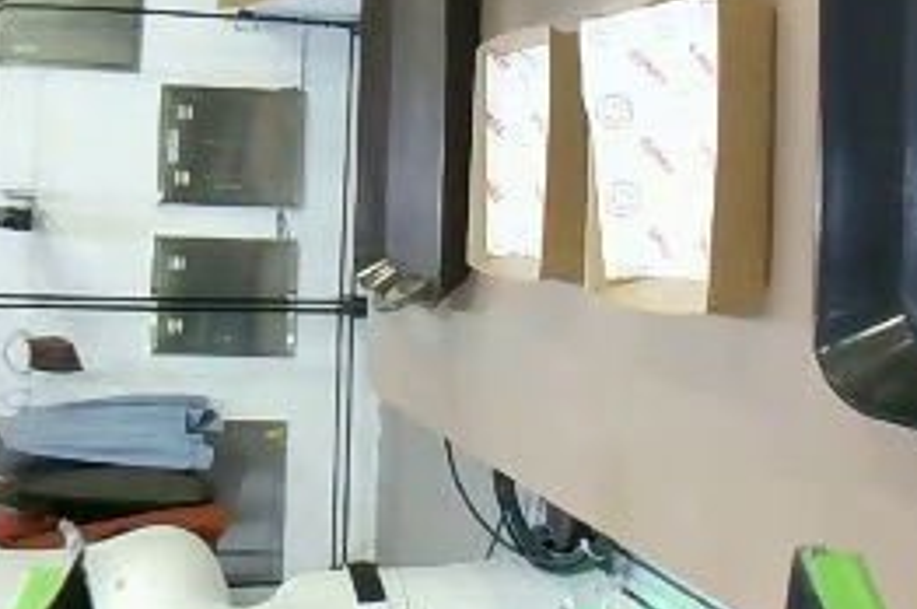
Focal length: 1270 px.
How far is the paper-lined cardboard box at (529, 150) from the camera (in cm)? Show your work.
Real span ≈ 14.7 cm
Opposite edges: (524, 279), (535, 30)
Apparent span = √((535 − 524)² + (279 − 30)²) = 249 px
Distance = focal length × real span / apparent span = 1270 × 14.7 / 249 = 75.0 cm
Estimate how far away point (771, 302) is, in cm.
51.8
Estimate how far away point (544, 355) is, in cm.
77.1
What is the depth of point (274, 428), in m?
4.294
